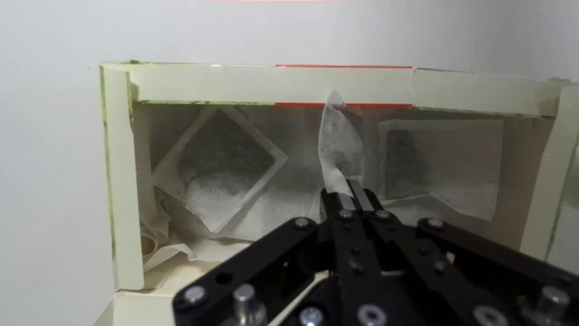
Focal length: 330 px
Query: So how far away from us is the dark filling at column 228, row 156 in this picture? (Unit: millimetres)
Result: 222 millimetres
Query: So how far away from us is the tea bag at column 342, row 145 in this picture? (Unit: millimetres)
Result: 174 millimetres
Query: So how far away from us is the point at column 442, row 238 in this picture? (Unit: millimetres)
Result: 116 millimetres
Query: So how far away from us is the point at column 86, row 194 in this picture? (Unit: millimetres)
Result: 311 millimetres
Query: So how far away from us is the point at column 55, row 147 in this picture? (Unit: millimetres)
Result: 303 millimetres
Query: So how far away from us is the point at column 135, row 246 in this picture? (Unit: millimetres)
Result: 183 millimetres
